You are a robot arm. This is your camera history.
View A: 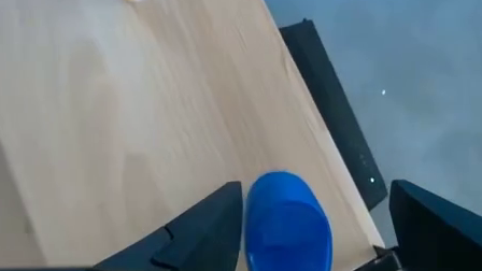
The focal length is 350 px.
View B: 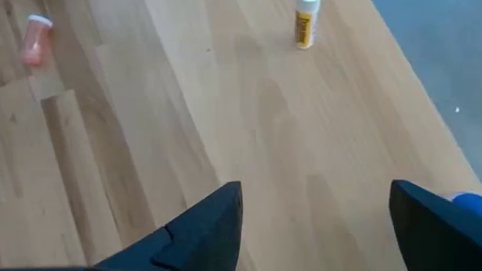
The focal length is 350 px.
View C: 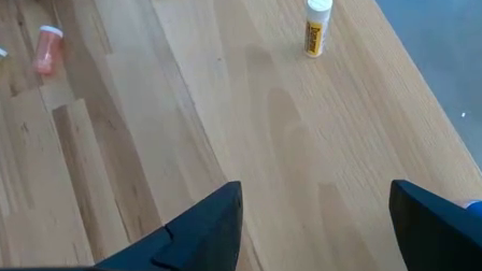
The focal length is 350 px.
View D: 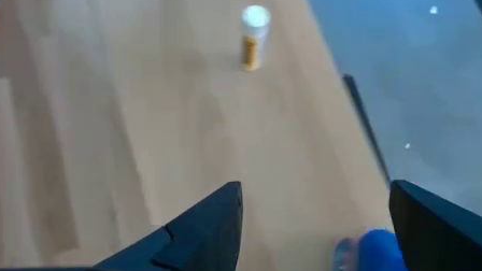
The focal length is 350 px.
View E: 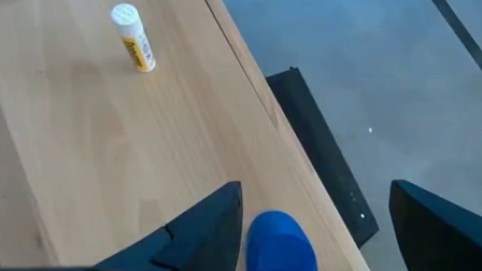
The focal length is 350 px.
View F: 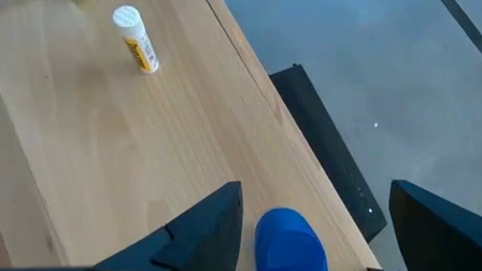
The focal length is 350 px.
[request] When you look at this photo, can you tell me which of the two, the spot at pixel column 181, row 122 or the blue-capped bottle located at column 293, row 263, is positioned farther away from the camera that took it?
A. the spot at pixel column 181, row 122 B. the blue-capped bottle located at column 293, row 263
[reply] A
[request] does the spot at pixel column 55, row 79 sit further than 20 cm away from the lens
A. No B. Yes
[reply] B
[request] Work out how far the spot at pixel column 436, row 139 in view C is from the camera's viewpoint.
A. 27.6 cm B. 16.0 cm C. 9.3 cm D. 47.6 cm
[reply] A
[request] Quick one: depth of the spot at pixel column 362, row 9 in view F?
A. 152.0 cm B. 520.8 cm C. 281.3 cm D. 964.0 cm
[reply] A
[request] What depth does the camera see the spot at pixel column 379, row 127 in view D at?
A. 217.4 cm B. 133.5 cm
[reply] B
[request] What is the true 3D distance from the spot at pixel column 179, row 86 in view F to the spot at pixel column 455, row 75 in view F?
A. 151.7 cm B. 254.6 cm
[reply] A
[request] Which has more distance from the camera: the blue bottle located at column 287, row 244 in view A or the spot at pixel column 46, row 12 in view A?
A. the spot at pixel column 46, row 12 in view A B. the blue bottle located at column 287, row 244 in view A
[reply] A
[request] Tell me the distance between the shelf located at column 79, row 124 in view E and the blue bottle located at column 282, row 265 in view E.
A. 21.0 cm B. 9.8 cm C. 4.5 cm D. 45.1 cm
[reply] A
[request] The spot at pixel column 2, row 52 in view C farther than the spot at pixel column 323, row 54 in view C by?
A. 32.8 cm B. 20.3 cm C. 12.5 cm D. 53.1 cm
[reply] B
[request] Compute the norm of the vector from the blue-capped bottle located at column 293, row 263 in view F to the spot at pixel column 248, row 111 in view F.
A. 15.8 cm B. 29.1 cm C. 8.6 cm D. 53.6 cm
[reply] A
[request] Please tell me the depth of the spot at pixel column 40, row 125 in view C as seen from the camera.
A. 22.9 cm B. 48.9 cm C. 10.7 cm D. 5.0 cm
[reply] B
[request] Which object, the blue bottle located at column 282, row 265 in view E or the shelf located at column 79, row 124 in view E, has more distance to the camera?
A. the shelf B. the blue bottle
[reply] A
